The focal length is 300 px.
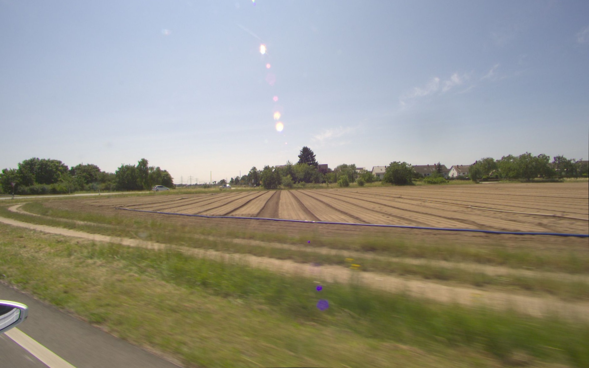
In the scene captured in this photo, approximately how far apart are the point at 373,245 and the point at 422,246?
1160 millimetres

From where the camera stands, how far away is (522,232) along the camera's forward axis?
9816 mm

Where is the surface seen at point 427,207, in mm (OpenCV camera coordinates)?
(9084, 1147, 20584)

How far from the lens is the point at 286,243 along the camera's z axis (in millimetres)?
8855

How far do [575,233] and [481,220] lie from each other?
12.2ft

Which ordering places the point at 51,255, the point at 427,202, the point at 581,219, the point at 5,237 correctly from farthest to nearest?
the point at 427,202 → the point at 581,219 → the point at 5,237 → the point at 51,255

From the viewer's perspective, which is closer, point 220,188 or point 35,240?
point 35,240

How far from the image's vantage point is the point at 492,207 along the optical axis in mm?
18653

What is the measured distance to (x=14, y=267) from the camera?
20.4 ft

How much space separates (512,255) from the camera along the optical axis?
6.27 metres

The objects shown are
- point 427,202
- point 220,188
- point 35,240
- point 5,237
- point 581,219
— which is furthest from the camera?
point 220,188

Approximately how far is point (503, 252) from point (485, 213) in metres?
11.0

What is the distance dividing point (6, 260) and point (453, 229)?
12.4m

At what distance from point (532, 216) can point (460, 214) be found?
124 inches

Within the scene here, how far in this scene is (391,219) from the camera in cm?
1383

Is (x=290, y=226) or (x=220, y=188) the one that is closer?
(x=290, y=226)

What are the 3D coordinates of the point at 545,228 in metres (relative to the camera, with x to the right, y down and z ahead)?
(9.26, 1.37, 11.12)

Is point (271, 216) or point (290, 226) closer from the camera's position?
point (290, 226)

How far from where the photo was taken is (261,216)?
1672cm

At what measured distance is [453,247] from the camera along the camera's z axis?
22.5ft

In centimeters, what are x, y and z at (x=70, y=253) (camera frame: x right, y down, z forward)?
(-546, 149, 733)

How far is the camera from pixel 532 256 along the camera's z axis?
610cm

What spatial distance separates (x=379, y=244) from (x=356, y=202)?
18201 millimetres
